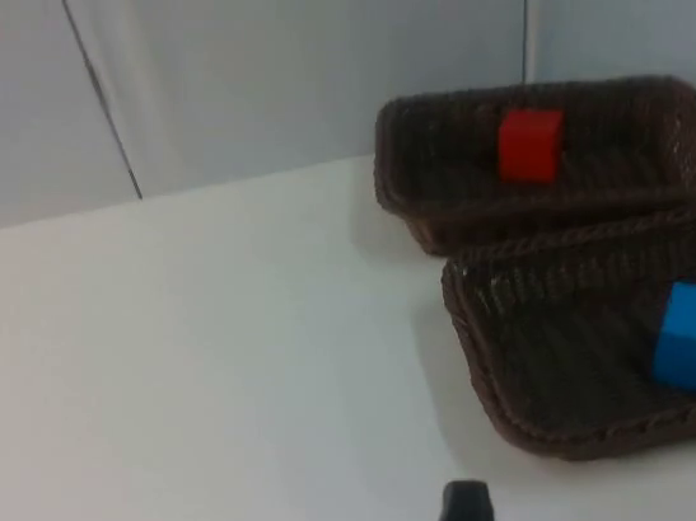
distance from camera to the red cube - 68 cm.
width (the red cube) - 5 cm.
